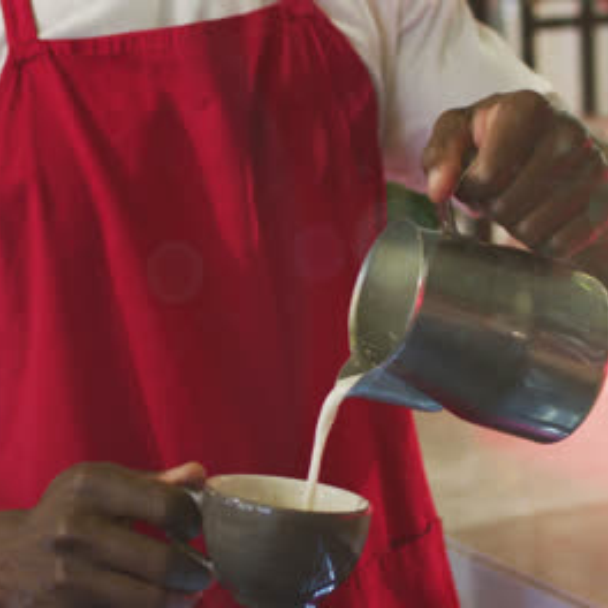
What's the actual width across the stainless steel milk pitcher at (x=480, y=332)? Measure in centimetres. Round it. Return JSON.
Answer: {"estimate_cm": 8}
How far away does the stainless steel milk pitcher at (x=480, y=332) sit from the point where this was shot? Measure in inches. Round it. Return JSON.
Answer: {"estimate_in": 36}
